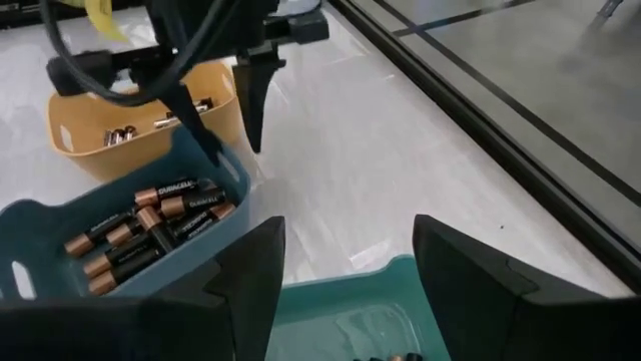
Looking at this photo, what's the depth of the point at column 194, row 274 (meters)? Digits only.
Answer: 0.068
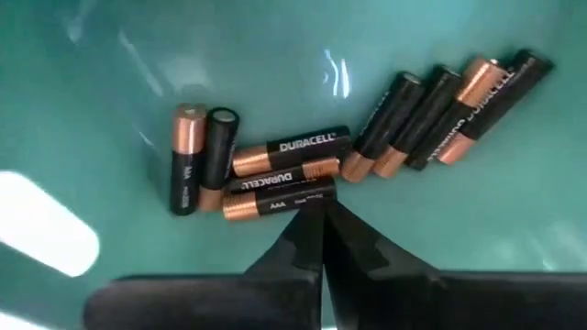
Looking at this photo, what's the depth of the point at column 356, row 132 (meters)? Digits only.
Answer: 0.124
